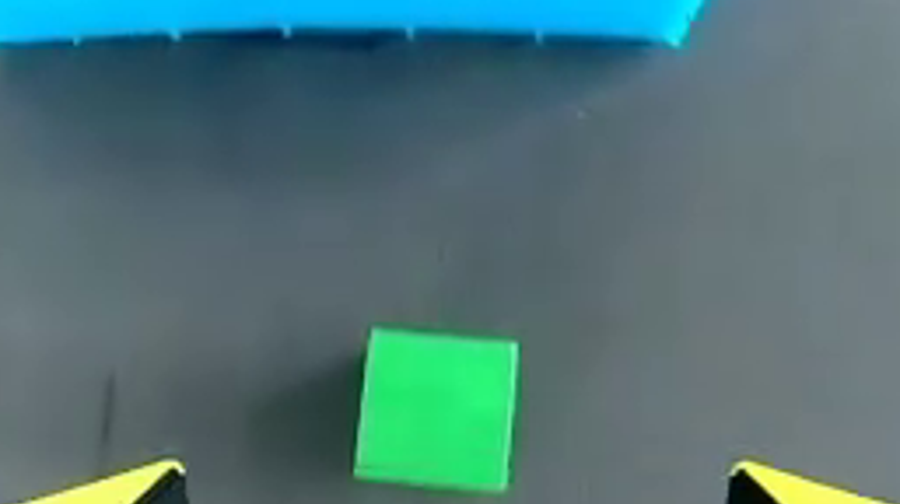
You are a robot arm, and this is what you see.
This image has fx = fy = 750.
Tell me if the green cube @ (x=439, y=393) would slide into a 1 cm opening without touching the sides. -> no
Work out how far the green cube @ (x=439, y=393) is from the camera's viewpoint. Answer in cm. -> 14.3
